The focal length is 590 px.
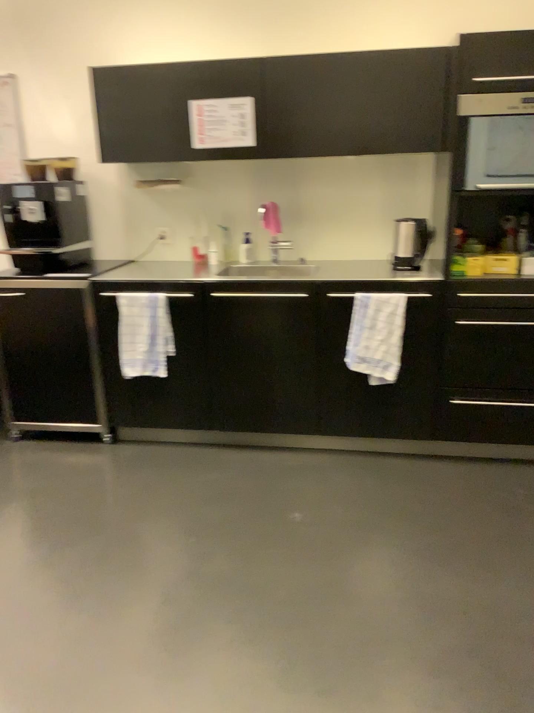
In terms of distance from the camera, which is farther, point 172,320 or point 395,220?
point 395,220

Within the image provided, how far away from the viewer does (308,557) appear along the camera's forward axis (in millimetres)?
2197

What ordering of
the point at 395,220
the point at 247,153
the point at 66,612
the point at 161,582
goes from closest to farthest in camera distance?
1. the point at 66,612
2. the point at 161,582
3. the point at 247,153
4. the point at 395,220

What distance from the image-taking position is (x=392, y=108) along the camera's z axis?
2.70 m

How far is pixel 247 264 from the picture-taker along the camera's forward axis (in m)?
3.23

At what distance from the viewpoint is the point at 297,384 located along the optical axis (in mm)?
2900

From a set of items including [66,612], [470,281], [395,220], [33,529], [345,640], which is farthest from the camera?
[395,220]

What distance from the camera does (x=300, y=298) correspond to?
2744 millimetres

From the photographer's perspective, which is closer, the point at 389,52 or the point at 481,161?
the point at 481,161

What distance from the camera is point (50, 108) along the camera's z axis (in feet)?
10.7

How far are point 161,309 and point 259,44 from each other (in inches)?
57.0

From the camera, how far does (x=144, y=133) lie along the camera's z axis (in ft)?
9.50

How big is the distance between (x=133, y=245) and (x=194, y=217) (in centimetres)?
40

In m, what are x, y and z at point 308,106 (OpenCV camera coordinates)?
(0.20, -1.13, 2.75)

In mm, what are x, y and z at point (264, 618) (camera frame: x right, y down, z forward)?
(-5, 861, 1895)

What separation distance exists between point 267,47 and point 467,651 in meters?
2.80

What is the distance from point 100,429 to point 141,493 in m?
0.61

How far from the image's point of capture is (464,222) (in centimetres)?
307

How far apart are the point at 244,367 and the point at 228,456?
1.53ft

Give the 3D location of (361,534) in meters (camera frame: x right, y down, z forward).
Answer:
(0.38, 0.73, 2.33)

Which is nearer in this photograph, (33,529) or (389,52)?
(33,529)

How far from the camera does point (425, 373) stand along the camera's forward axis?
279 centimetres

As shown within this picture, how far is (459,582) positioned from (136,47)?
2914 mm
